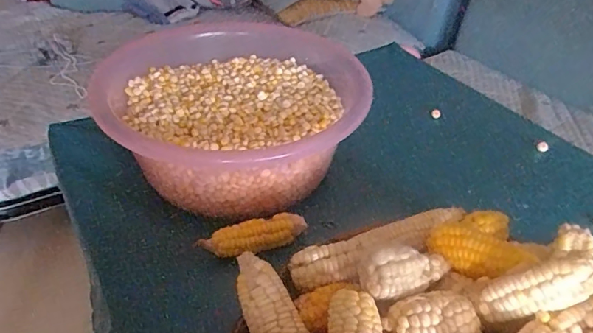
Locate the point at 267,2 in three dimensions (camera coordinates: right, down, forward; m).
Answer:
(-0.105, -0.592, 1.667)

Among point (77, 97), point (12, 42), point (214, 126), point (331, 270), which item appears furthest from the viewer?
point (12, 42)

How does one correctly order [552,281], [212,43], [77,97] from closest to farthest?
[552,281]
[212,43]
[77,97]

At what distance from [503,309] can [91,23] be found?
1494 millimetres

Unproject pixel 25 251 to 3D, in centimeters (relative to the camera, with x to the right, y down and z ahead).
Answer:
(-76.7, 24.1, 130.7)

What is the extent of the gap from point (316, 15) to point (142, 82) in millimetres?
1183

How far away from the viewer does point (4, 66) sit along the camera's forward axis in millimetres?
1284

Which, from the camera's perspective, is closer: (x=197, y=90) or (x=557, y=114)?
(x=197, y=90)

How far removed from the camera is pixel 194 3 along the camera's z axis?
64.61 inches

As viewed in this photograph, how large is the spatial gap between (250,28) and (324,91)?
17.5 centimetres

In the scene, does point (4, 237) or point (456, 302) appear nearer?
point (456, 302)

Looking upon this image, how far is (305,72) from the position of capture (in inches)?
26.51

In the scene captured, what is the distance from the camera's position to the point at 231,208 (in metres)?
0.55

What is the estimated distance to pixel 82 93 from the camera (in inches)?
49.66

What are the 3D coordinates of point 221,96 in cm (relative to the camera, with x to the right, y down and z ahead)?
(-10.1, -9.5, 62.3)

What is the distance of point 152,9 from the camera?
1.57m

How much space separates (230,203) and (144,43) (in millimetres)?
299

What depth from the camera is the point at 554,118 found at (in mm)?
1320

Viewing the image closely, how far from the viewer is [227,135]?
0.56m

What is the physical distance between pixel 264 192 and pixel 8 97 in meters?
0.97

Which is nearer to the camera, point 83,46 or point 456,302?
point 456,302

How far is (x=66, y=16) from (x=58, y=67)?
12.38 inches

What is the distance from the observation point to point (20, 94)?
1.20 meters
